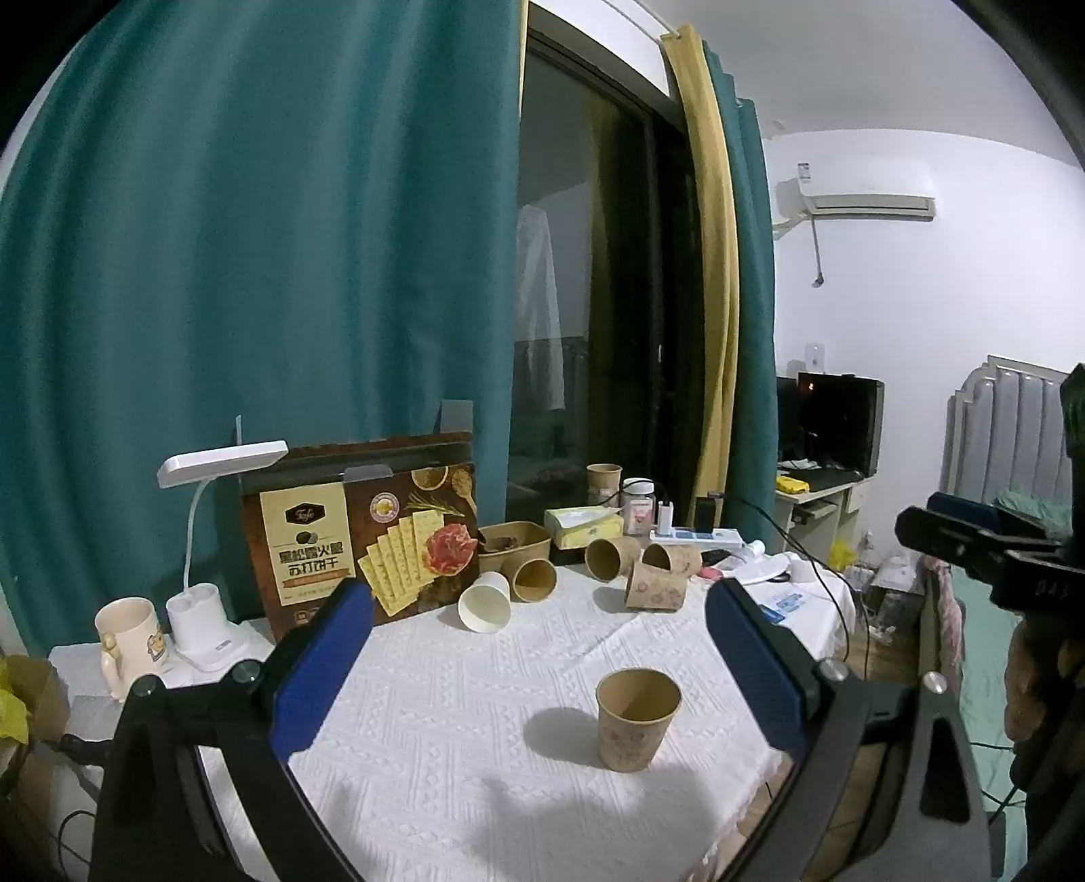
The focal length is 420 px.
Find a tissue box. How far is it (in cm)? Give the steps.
Location: (584, 526)
Opposite edges: (548, 531), (622, 524)
Apparent size = sqrt((622 - 548)^2 + (531 - 524)^2) = 74 px
True size ≈ 13.5 cm
Depth = focal length * true size / apparent size = 420 * 13.5 / 74 = 76.6 cm
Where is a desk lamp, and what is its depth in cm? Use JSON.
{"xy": [201, 620], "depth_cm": 37.7}
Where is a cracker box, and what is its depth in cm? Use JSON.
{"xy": [363, 543], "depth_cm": 50.2}
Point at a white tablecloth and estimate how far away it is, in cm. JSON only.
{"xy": [435, 733], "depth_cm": 34.3}
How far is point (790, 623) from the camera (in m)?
0.50
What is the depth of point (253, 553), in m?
0.41
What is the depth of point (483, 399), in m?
0.68
